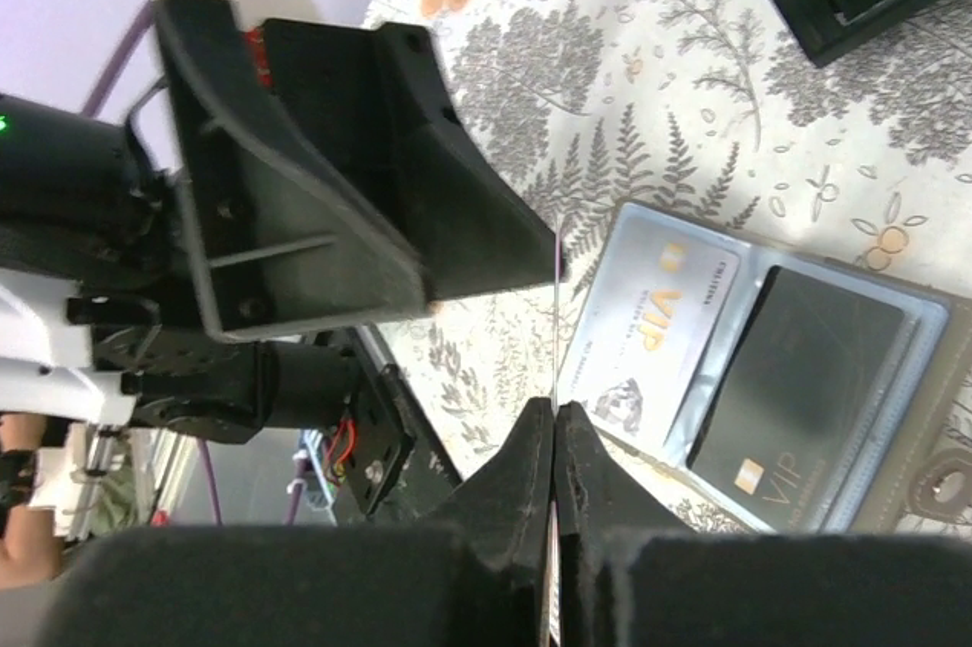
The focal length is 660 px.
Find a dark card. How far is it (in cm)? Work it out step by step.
Location: (808, 372)
Endpoints: (749, 509), (846, 289)
Size in pixels = √((846 - 749)² + (509 - 289)²) = 240 px
Actual size ≈ 8.4 cm
Distance from the camera = focal length × actual size / size in pixels = 660 × 8.4 / 240 = 23.1 cm
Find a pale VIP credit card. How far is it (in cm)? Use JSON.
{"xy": [660, 288], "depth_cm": 27.5}
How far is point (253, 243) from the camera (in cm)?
19.7
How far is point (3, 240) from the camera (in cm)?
23.9
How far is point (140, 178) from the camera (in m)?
0.251
